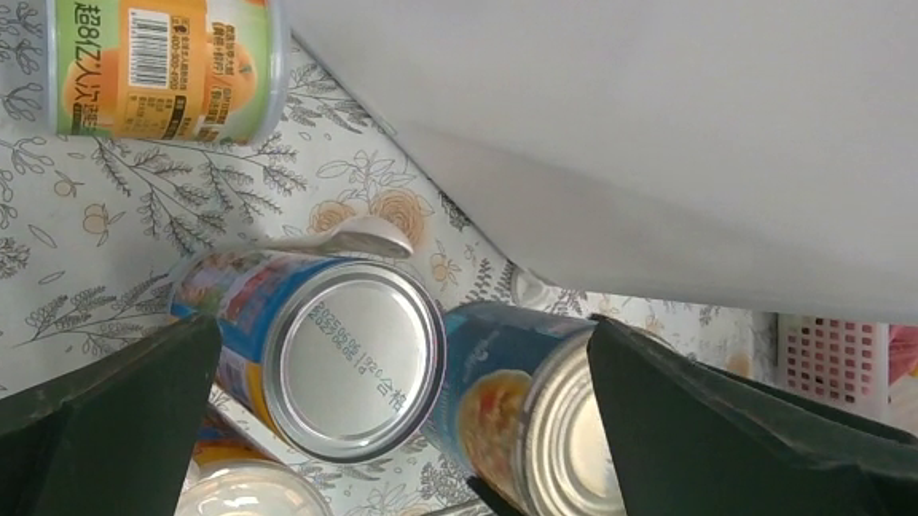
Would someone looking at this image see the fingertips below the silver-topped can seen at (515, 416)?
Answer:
No
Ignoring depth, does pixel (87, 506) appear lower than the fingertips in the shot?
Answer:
Yes
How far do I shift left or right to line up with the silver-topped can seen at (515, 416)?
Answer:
Right: 1.6 inches
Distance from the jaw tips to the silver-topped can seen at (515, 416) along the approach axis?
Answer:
0.6 inches
